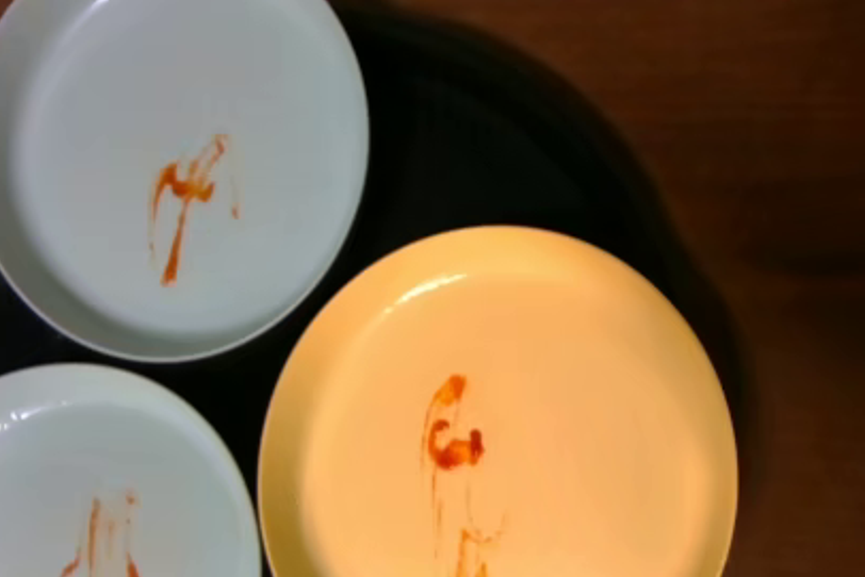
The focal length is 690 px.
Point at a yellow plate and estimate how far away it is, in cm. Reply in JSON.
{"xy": [497, 469], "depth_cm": 26.7}
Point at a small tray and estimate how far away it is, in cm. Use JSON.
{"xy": [497, 154], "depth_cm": 29.5}
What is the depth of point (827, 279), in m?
0.270
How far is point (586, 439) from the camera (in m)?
0.260
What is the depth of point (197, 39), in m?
0.302
